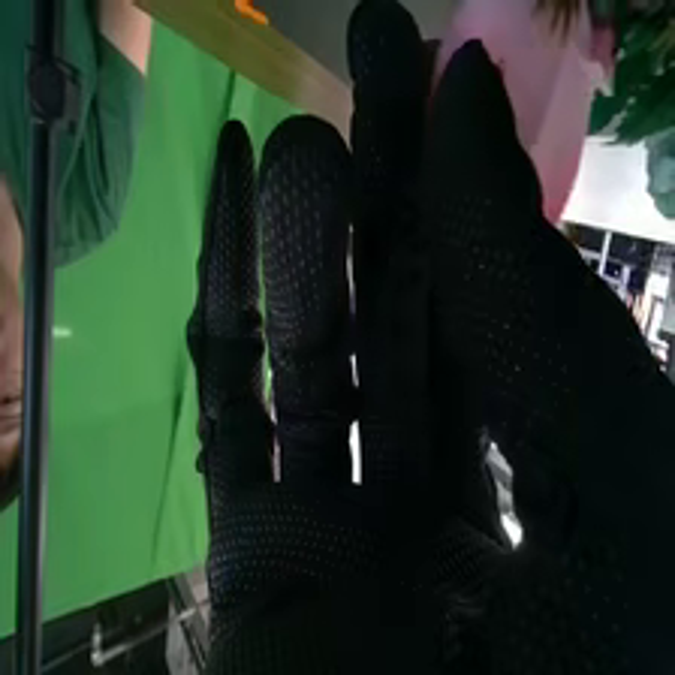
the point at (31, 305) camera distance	10.7 in
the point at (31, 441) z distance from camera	11.2 in
